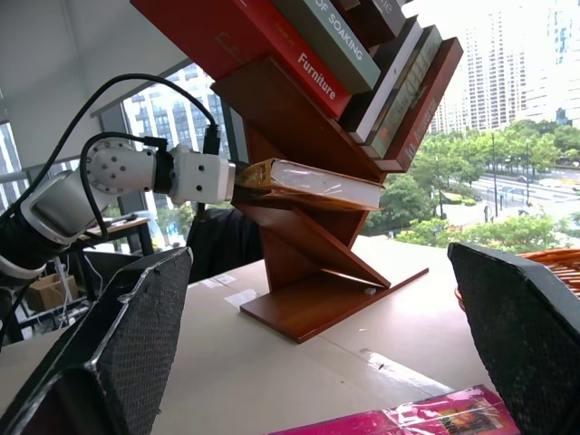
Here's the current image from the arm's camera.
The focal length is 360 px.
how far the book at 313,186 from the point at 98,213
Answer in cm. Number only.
21.2
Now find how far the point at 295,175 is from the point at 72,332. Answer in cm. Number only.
29.2
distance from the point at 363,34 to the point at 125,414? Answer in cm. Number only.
43.6
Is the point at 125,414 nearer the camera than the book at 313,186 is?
yes
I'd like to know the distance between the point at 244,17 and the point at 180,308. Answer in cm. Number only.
32.0
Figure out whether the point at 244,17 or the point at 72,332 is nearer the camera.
point at 72,332
